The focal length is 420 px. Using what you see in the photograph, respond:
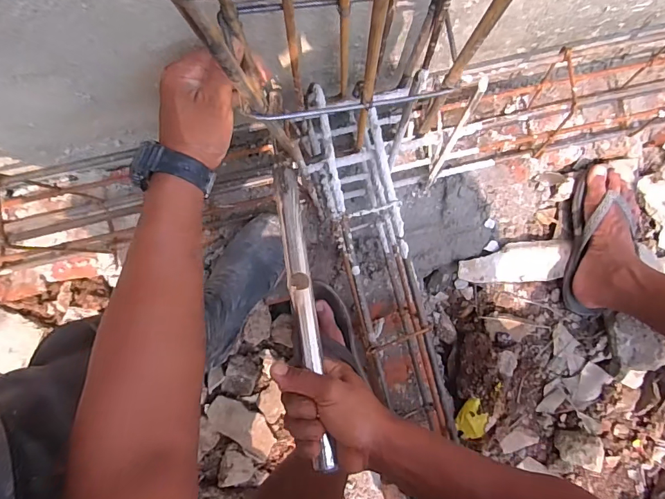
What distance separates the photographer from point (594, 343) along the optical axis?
2.297ft

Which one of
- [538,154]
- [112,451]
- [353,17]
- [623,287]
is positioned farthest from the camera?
[538,154]

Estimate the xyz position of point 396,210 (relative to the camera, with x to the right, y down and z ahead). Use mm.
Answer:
(79, -47, 499)

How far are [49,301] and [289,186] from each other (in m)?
0.525

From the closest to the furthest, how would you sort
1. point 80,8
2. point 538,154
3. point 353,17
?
point 80,8 < point 353,17 < point 538,154

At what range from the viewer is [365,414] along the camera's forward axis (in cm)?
38.1

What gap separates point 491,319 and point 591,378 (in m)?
0.208

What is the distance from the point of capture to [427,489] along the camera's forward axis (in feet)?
1.197

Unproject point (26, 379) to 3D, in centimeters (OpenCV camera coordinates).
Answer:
(-26.1, 11.1, 38.6)

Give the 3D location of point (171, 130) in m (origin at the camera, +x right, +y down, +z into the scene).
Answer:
(-0.144, -0.108, 0.393)

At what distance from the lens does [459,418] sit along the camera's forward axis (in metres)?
0.747

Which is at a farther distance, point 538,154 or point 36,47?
point 538,154

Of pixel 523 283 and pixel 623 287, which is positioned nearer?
pixel 623 287

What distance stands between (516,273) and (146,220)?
23.21 inches

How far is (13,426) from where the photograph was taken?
1.126 feet

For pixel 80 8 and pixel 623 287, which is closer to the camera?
pixel 80 8

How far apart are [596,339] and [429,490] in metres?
0.511

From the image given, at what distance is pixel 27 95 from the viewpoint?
0.456 meters

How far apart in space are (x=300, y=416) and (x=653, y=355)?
0.579 metres

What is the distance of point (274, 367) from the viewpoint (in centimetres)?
41.2

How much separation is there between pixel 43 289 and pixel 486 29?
774 mm

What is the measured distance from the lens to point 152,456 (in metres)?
0.309

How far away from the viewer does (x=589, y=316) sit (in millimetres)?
694
